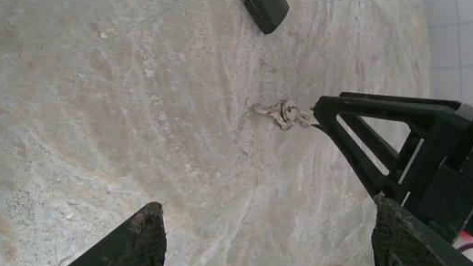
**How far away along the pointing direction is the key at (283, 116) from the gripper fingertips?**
Looks like 0.165 m.

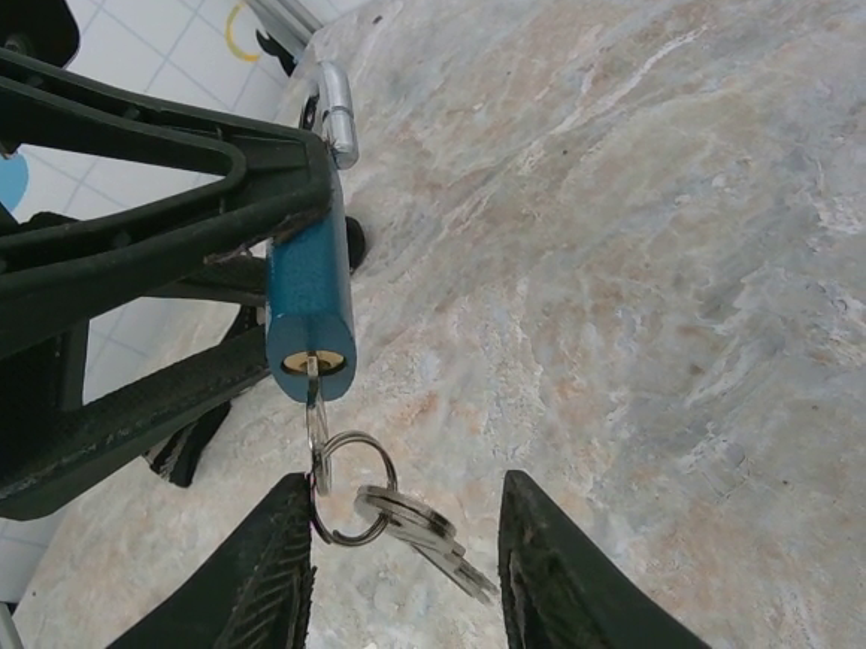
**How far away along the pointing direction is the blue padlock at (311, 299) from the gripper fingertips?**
Looks like 0.008 m.

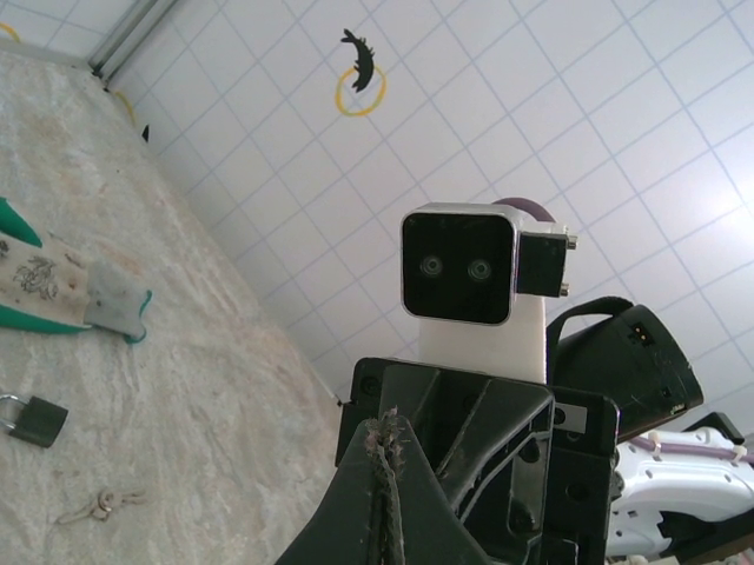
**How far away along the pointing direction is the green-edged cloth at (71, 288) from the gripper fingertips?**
Looks like 0.299 m.

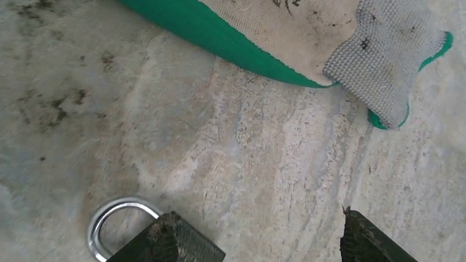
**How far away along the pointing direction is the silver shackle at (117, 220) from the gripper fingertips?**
Looks like 0.018 m.

